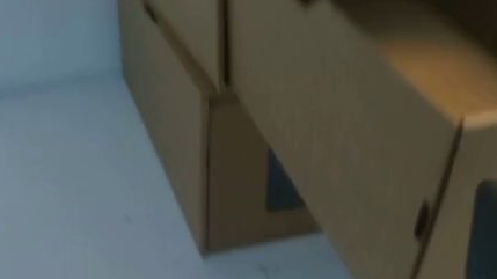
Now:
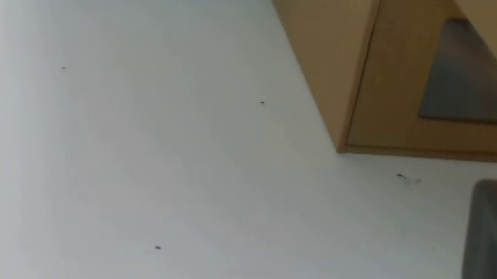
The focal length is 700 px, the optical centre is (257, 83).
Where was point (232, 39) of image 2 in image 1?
[94, 149]
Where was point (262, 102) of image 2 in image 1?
[128, 219]
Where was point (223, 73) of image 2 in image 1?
[88, 193]
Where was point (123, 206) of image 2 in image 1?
out of view
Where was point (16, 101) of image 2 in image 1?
out of view
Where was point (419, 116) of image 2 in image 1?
[269, 207]
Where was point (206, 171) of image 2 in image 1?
out of view
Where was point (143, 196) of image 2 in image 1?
out of view
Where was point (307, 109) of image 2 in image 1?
[171, 215]
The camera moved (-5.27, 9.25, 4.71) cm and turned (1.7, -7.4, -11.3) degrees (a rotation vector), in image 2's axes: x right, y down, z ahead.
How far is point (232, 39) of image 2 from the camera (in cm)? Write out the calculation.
In image 1: (94, 149)
Lens distortion: small
With the camera's turn undone = (94, 149) rotated by (-1.7, 7.4, 11.3) degrees = (175, 144)
Disparity in y = 144 − 39 = 105 px
Pixels from centre = 144 − 83 = 61 px
Depth = (focal length × move down − pixels from centre × move ahead) / disparity = (700 × 9.25 − 61 × 4.71) / 105 = (6475 − 287.31) / 105 = 6187.69 / 105 = 58.9 cm
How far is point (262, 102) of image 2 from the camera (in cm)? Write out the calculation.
In image 1: (128, 219)
Lens distortion: small
With the camera's turn undone = (128, 219) rotated by (-1.7, 7.4, 11.3) degrees = (193, 219)
Disparity in y = 219 − 102 = 117 px
Pixels from centre = 219 − 83 = 136 px
Depth = (focal length × move down − pixels from centre × move ahead) / disparity = (700 × 9.25 − 136 × 4.71) / 117 = (6475 − 640.56) / 117 = 5834.44 / 117 = 49.9 cm
